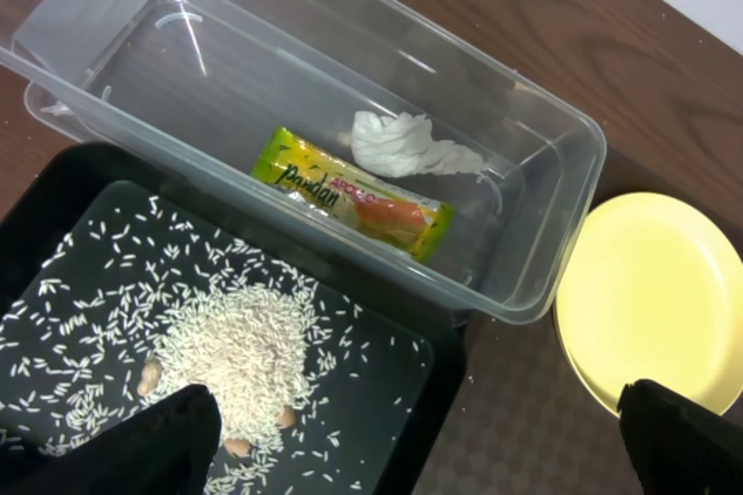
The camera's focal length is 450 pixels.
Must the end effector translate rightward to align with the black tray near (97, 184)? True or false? False
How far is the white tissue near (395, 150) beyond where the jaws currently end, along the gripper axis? About 23.3 cm
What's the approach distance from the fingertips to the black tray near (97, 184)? About 19.9 cm
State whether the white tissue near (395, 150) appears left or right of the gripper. Left
